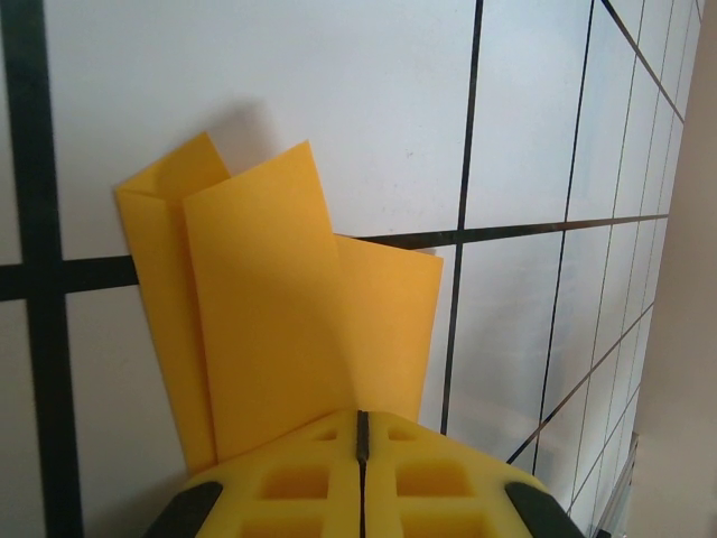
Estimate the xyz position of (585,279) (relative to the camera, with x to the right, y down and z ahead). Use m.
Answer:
(0.127, 0.004, 0.245)

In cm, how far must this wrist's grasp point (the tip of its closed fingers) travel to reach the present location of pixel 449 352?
4.7

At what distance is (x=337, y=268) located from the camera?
81mm

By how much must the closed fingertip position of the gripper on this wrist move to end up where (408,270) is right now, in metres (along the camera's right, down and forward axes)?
(0.011, -0.034, 0.008)

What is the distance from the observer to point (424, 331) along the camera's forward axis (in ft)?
0.362

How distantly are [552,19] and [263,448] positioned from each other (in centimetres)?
16.5

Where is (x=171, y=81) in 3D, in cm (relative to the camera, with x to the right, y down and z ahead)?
(-2.4, -2.5, 5.8)

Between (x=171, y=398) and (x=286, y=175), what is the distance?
3.8 cm

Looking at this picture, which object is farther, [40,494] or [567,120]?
[567,120]

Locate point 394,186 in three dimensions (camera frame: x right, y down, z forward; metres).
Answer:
(0.009, -0.019, 0.098)

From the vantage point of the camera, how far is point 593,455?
347 mm

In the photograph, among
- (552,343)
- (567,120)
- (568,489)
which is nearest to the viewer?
(567,120)

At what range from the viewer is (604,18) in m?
0.199

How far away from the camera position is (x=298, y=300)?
76 millimetres

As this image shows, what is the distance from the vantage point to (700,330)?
548mm

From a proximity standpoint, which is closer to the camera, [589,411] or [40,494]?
[40,494]

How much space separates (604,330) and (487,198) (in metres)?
0.228

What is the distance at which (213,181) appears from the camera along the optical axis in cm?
6.5

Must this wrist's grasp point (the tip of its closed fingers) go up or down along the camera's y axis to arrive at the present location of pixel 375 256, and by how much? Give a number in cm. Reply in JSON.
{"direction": "up", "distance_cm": 3.7}

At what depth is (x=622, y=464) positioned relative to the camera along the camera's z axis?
505 millimetres

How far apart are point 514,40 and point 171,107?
0.375 feet

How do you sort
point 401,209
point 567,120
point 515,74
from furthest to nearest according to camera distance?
point 567,120, point 515,74, point 401,209

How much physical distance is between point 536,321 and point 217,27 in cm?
16.8

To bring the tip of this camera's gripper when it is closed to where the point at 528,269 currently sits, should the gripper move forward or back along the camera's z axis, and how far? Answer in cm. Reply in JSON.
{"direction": "forward", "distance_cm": 7.8}

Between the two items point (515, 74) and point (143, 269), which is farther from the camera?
point (515, 74)

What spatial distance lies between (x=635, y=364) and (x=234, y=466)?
0.521 m

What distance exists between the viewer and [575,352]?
25.1 centimetres
